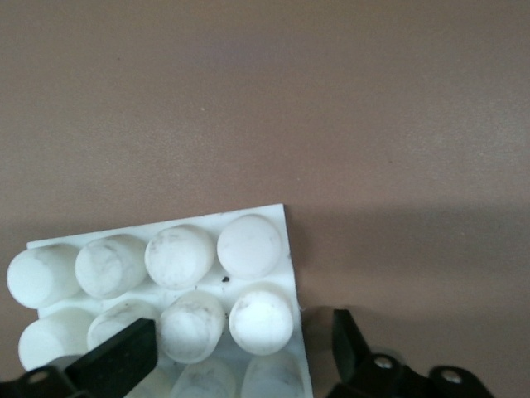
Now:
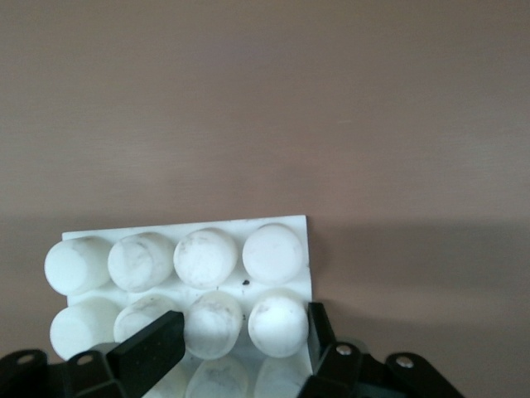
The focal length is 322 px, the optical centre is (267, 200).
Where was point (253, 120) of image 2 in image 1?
[110, 116]
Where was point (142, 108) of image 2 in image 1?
out of view
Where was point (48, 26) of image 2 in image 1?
out of view
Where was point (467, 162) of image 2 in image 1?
[322, 146]
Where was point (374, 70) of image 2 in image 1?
[226, 58]
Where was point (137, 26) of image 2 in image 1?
out of view
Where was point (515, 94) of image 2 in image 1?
[364, 74]
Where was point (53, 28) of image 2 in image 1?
out of view
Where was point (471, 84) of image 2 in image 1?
[321, 67]
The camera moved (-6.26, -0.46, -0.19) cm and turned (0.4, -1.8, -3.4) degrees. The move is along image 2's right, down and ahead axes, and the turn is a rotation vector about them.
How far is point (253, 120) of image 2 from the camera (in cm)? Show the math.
Match in image 1: (110, 116)
Lens distortion: small
Corrected for the turn = (110, 116) rotated by (-0.4, 1.8, 3.4) degrees = (128, 111)
Disparity in x = 128 - 253 = -125 px
Pixels from centre = 128 - 267 = -139 px
Depth = (focal length * move right - pixels from centre * move ahead) / disparity = (322 * (-6.26) - (-139) * (-0.19)) / (-125) = (-2015.72 - 26.41) / (-125) = -2042.13 / (-125) = 16.3 cm
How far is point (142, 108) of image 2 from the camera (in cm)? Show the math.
Match in image 1: out of view, so can't triangulate
Depth by eye ~ 16.7 cm
